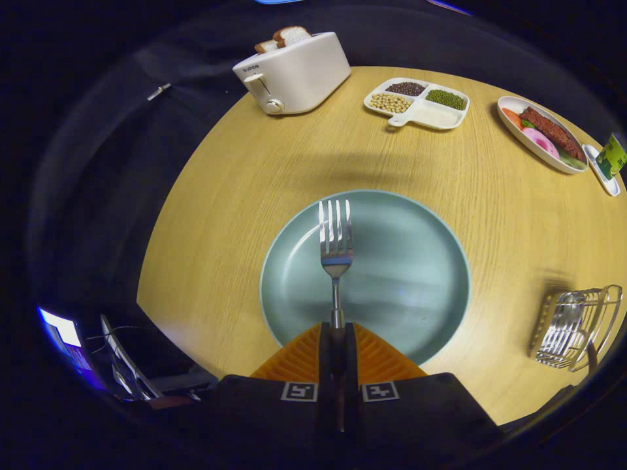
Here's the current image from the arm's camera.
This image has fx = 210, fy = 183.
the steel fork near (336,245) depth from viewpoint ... 16 cm
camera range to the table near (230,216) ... 30 cm
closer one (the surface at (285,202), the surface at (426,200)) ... the surface at (426,200)
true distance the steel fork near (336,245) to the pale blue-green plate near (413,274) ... 9 cm
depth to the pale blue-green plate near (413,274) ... 18 cm
